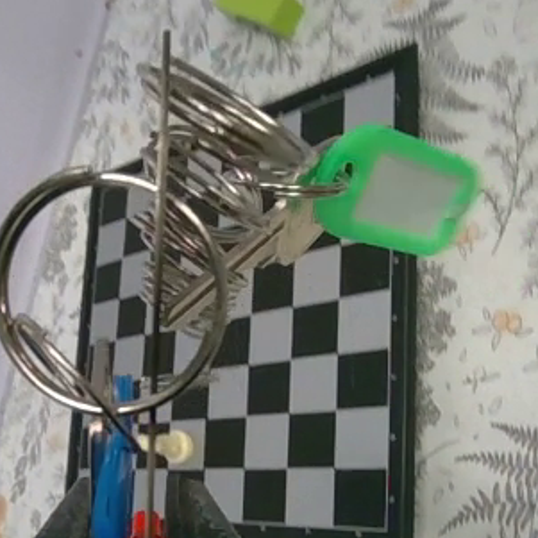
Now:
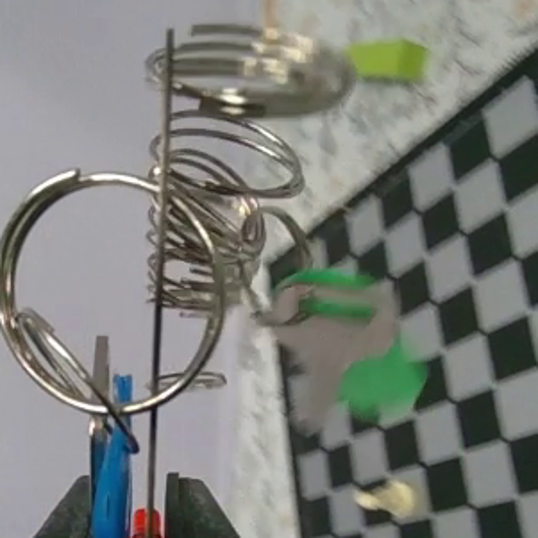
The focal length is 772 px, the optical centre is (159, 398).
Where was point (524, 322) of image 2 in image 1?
[333, 309]
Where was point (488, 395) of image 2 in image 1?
[283, 368]
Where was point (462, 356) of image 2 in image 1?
[267, 324]
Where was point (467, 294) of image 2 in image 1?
[287, 269]
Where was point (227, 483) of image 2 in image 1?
[4, 393]
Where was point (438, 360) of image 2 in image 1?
[244, 322]
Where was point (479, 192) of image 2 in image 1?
hidden
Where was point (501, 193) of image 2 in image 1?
hidden
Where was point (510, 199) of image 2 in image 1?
hidden
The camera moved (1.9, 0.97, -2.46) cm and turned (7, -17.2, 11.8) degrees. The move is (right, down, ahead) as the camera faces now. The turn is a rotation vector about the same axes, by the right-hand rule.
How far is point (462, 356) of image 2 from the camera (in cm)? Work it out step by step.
Same point in image 1: (267, 324)
Lens distortion: small
Without the rotation = (267, 324) rotated by (-7, 17.2, -11.8) degrees = (509, 369)
Shift in x = 509 − 462 = 47 px
Pixels from centre = 509 − 159 = 350 px
Depth = (focal length × move right − pixels from centre × move ahead) ÷ shift = (772 × 1.9 − 350 × (-2.46)) ÷ 47 = (1466.8 − (-861)) ÷ 47 = 2327.8 ÷ 47 = 49.5 cm
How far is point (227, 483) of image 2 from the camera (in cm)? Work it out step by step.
Same point in image 1: (4, 393)
Lens distortion: small
Without the rotation = (4, 393) rotated by (-7, 17.2, -11.8) degrees = (248, 495)
Shift in x = 248 − 227 = 21 px
Pixels from centre = 248 − 159 = 89 px
Depth = (focal length × move right − pixels from centre × move ahead) ÷ shift = (772 × 1.9 − 89 × (-2.46)) ÷ 21 = (1466.8 − (-218.94)) ÷ 21 = 1685.74 ÷ 21 = 80.3 cm
